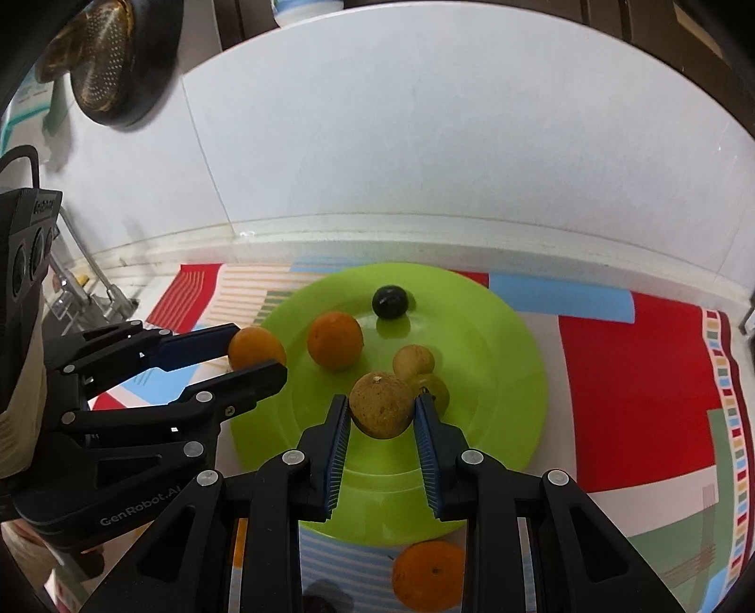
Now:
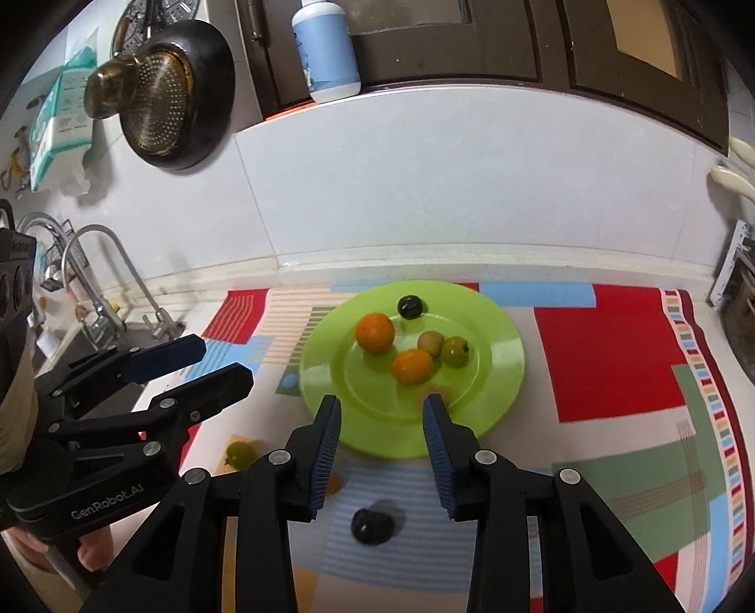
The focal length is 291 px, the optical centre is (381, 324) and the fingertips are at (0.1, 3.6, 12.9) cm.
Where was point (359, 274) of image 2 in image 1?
[328, 250]
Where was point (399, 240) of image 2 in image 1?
[384, 207]
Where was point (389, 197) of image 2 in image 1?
[372, 147]
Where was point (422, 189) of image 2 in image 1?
[419, 137]
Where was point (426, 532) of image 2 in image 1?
out of view
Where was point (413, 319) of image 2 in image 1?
[393, 320]
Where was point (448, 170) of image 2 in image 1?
[458, 113]
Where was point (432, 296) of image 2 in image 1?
[423, 289]
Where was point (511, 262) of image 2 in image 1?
[533, 251]
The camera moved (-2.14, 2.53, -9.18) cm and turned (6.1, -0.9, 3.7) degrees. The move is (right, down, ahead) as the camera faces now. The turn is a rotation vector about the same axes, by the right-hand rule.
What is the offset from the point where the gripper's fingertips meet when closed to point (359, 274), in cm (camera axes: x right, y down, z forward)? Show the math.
Match in image 1: (328, 250)
Lens distortion: small
With the camera's turn undone = (328, 250) rotated by (-6.1, 0.9, -3.7) degrees = (330, 286)
Shift in x = 330 - 359 = -29 px
Pixels from centre = 330 - 381 = -51 px
Depth = (focal length * move right - pixels from centre * move ahead) / shift = (291 * (-2.14) - (-51) * (-9.18)) / (-29) = (-622.74 - 468.18) / (-29) = -1090.92 / (-29) = 37.6 cm
Right of the camera = (x - centre x) * depth / focal length = (359 - 381) * 37.6 / 291 = -2.8 cm
Down from the camera = (y - centre y) * depth / focal length = (274 - 324) * 37.6 / 291 = -6.5 cm
Offset = (right, down, depth) - fingertips = (-2.8, -6.5, 37.6) - (0.1, 3.6, 12.9) = (-2.9, -10.1, 24.7) cm
Would the fingertips close on that exact spot? no
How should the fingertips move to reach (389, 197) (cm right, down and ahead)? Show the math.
Match in image 1: (372, 147)
Lens distortion: too large to triangulate
Depth ≈ 30.7 cm
Right of the camera ≈ 0.9 cm
Down from the camera ≈ -14.4 cm
Offset = (right, down, depth) - fingertips = (0.9, -14.4, 30.7) - (0.1, 3.6, 12.9) = (0.8, -18.0, 17.8) cm
Would the fingertips close on that exact spot? no
